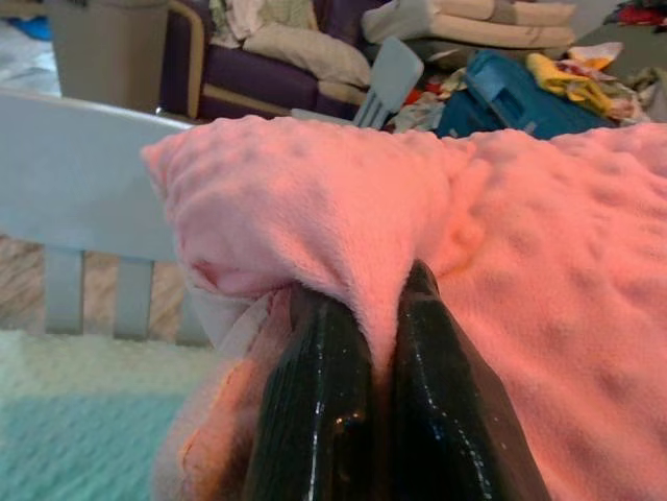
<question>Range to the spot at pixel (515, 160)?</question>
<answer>Around 5.9 in</answer>
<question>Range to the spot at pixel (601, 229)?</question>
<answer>Around 4.8 in</answer>
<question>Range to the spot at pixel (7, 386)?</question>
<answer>Around 18.8 in</answer>
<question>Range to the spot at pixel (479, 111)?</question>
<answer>Around 42.6 in</answer>
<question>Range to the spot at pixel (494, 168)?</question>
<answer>Around 5.8 in</answer>
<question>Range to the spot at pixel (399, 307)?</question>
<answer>Around 3.0 in</answer>
